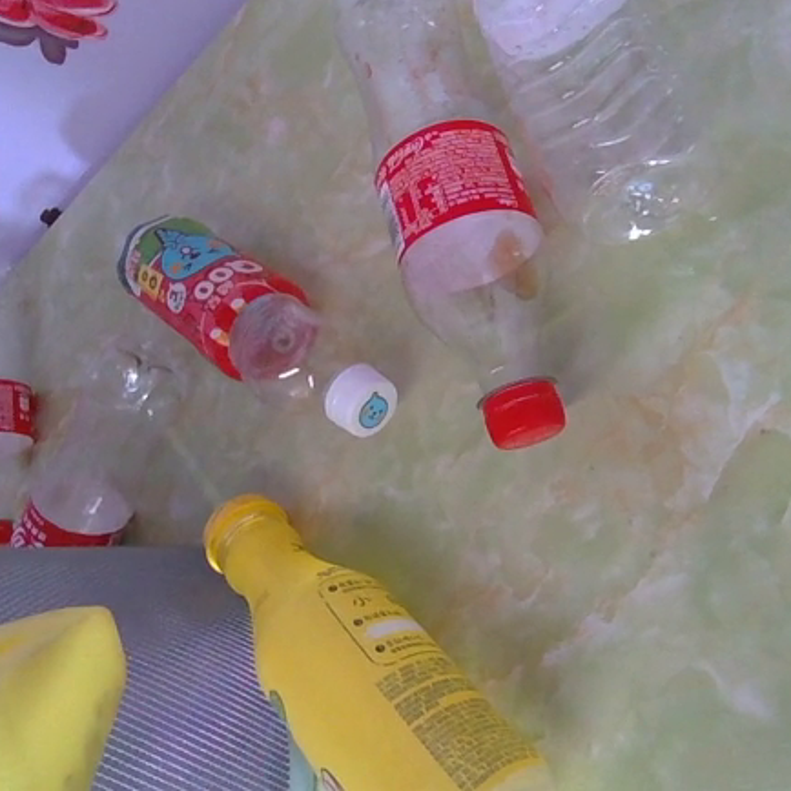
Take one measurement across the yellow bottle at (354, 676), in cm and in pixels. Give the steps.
Actual span ~ 6.1 cm
Opposite edges: (293, 734), (413, 622)
Apparent span = sqrt((413 - 293)**2 + (734 - 622)**2) = 164 px
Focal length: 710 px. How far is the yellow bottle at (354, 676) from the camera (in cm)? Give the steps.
Distance = focal length * actual span / apparent span = 710 * 6.1 / 164 = 26.4 cm
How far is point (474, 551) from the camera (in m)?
0.318
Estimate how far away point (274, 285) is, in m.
0.367
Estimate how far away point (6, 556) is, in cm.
32.2
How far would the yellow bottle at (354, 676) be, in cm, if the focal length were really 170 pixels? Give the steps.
Distance = focal length * actual span / apparent span = 170 * 6.1 / 164 = 6.3 cm
